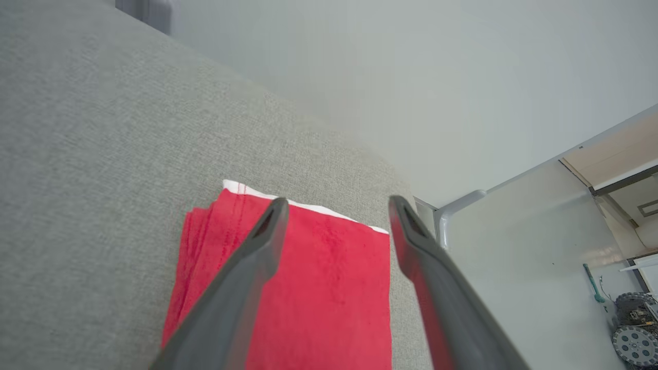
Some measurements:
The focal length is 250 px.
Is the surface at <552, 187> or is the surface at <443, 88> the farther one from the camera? Ranking the surface at <552, 187> and the surface at <443, 88> by depth, the farther comes out as the surface at <552, 187>.
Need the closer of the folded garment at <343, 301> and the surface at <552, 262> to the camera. In the depth comparison of the folded garment at <343, 301> and the surface at <552, 262>, the closer one is the folded garment at <343, 301>.
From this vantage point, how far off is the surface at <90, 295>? In camera coordinates, the surface at <90, 295> has a depth of 133 mm.
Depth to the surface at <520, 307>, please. As far as I can tell, the surface at <520, 307> is 1186 mm from the camera.
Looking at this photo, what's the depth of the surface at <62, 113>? The estimated depth of the surface at <62, 113> from the camera is 164 mm.
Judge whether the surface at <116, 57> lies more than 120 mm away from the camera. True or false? True
